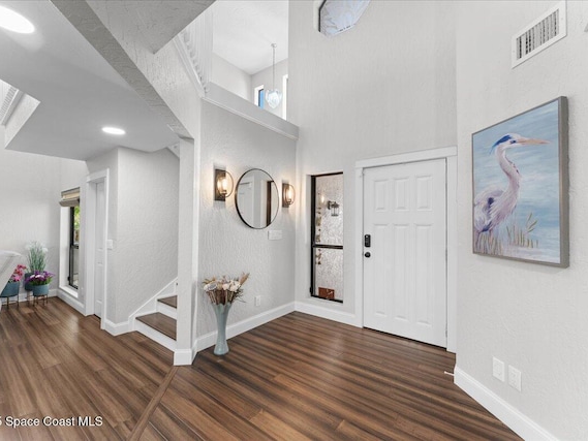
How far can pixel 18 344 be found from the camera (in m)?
3.22

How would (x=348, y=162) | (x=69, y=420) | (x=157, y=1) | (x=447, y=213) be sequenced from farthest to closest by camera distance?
(x=348, y=162) → (x=447, y=213) → (x=69, y=420) → (x=157, y=1)

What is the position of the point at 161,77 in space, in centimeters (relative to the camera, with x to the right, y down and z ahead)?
(-82, -88, 175)

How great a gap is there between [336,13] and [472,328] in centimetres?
414

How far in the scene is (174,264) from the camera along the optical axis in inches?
164

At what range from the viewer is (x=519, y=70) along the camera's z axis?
5.87 feet

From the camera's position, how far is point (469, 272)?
7.08ft

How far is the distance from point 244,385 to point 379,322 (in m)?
1.78

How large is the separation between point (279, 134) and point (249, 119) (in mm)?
583

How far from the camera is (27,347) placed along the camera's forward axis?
10.3 ft

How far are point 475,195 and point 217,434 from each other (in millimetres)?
2366

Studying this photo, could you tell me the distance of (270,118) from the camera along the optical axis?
3.58 meters

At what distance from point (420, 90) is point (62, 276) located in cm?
674

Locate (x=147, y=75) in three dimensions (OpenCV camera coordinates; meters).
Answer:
(-0.78, -0.77, 1.50)

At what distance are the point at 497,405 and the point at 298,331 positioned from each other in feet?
6.40

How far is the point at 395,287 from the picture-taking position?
3219 millimetres

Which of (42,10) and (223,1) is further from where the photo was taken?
(223,1)

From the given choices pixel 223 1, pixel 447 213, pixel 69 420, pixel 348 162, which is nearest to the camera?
pixel 69 420

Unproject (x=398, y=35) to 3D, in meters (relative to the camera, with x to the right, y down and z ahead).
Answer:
(1.20, -2.13, 3.26)

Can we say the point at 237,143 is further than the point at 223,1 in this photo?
No

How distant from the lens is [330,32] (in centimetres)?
388

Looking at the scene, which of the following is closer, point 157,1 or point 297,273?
point 157,1

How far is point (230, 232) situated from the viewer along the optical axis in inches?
122
